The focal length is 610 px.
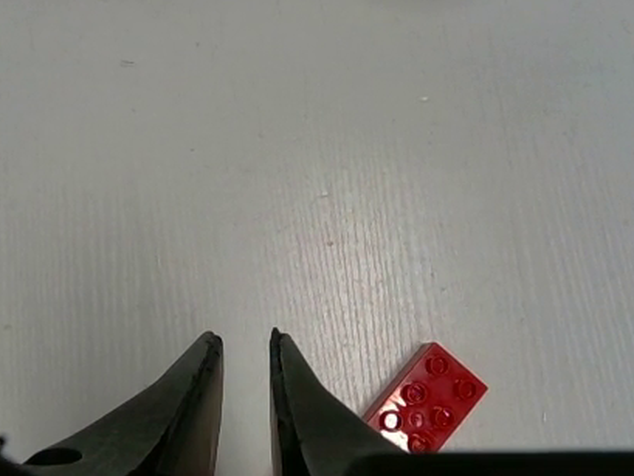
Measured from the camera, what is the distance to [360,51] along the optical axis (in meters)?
0.323

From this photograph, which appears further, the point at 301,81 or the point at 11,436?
the point at 301,81

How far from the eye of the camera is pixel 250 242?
0.966 feet

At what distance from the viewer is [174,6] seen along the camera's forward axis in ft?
1.052

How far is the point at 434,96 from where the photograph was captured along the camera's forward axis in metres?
0.321

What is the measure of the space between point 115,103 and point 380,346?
0.587ft

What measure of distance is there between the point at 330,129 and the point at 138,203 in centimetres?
10.3

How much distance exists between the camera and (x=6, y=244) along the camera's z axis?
283 millimetres

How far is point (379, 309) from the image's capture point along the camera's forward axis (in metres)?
0.292

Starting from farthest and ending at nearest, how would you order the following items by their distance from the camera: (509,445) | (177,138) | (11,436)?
1. (177,138)
2. (509,445)
3. (11,436)

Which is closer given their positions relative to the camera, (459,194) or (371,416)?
(371,416)

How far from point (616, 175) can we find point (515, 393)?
122 mm

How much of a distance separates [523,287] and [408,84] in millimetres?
117

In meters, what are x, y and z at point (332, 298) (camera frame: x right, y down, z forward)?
(0.007, 0.029, 0.292)

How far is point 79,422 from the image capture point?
0.267 meters

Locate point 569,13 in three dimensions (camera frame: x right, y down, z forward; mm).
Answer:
(133, -118, 339)

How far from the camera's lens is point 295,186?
30.3cm

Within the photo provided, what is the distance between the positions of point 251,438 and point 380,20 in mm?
222

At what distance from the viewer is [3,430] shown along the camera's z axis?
263 millimetres

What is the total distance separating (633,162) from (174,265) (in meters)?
0.237

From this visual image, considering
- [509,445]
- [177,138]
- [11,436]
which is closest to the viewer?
[11,436]

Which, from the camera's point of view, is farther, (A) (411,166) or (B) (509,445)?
(A) (411,166)

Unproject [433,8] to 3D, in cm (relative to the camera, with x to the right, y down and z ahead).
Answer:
(6.1, -12.0, 33.3)
